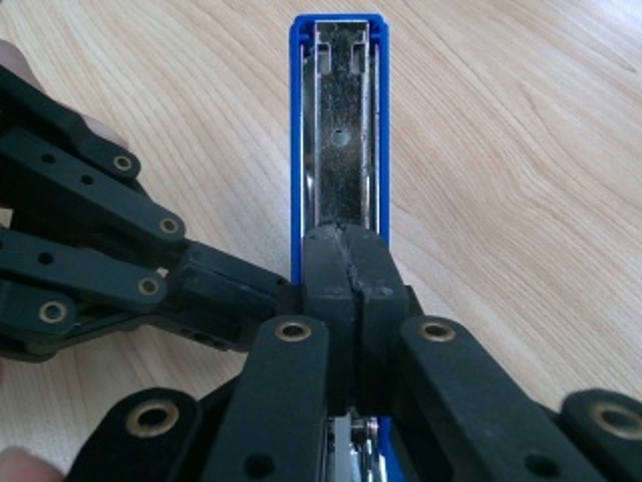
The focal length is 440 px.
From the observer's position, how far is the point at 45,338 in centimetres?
8.9

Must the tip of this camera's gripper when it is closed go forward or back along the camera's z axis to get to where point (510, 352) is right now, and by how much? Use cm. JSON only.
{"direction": "forward", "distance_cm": 4.2}

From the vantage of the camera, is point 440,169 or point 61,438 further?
point 440,169

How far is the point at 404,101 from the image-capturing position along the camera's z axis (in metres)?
0.215

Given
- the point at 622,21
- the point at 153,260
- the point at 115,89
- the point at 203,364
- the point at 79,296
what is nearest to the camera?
the point at 79,296

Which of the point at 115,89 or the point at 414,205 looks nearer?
the point at 414,205

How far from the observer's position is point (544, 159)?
7.81 inches

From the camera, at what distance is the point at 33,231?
117 mm

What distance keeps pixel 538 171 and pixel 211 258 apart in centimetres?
15.1

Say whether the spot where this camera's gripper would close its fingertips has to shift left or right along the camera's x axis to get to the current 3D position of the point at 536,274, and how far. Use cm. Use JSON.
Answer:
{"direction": "right", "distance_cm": 7.8}

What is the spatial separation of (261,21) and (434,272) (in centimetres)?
17.3

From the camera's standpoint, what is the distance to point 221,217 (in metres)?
0.179

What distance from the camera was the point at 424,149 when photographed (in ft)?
0.655

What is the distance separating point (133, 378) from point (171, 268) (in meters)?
0.053

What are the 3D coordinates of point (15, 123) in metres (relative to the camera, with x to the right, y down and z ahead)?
(-0.077, -0.029, 0.106)

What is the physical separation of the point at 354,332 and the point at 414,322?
11mm

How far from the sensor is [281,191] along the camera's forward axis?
0.186 metres

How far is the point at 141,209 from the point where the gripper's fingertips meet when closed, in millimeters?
54

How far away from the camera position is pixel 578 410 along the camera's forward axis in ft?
0.185

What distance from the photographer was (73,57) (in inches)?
8.92

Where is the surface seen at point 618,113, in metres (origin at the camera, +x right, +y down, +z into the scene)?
(0.143, -0.061, 0.213)

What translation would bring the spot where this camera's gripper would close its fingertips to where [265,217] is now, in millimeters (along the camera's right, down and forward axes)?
(-27, -16, 67)

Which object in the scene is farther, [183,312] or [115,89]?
[115,89]

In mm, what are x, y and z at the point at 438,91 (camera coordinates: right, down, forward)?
(58, -74, 218)

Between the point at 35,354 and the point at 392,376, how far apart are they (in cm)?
8.1

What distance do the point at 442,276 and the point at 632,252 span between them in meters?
0.078

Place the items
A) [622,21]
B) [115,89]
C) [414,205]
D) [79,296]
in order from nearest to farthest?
[79,296] → [414,205] → [115,89] → [622,21]
